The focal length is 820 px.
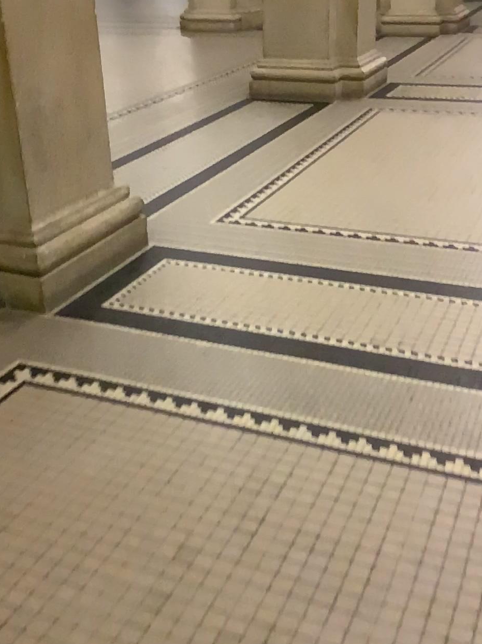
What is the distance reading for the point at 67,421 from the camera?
90.0 inches

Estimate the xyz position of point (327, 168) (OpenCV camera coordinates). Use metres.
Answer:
(0.47, -0.84, 4.46)

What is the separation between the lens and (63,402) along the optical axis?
7.81ft

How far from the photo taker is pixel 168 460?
2.10m

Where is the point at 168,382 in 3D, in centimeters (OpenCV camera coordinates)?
(-21, 18, 246)

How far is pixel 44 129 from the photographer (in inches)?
111

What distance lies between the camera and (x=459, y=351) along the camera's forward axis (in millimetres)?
2560

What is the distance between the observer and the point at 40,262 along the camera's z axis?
2850mm

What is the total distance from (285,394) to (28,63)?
4.55 ft

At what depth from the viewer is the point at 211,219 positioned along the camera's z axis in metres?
3.79

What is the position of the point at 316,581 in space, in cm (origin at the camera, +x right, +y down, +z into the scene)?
(15, 52, 171)

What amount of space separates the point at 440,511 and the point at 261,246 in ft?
5.84

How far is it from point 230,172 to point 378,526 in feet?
9.54

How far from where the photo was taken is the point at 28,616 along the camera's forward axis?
1.65m

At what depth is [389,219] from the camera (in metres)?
3.71

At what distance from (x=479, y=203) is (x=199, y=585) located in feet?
8.83
